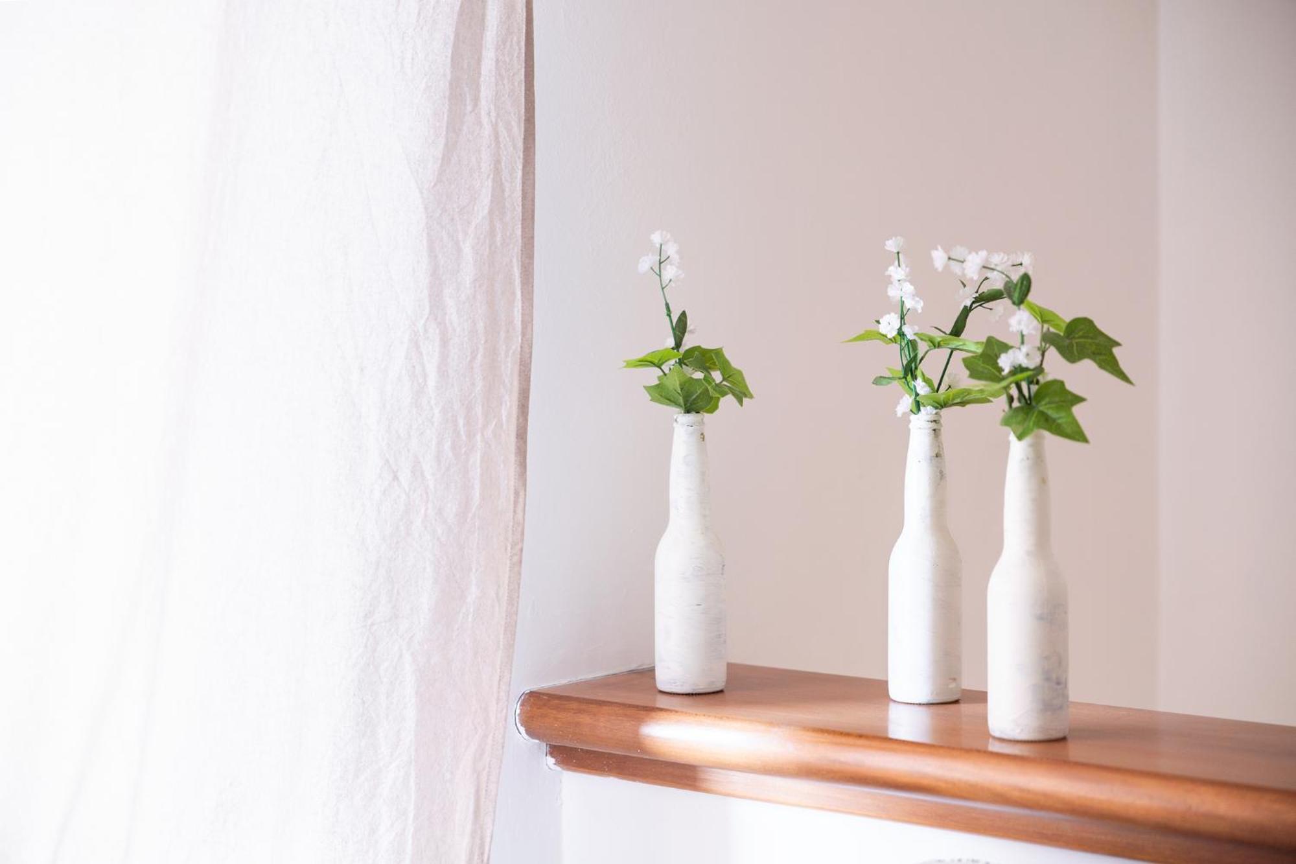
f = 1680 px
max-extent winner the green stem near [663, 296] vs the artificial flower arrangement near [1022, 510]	the artificial flower arrangement
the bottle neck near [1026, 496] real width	0.1 feet
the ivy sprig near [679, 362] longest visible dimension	0.5 feet
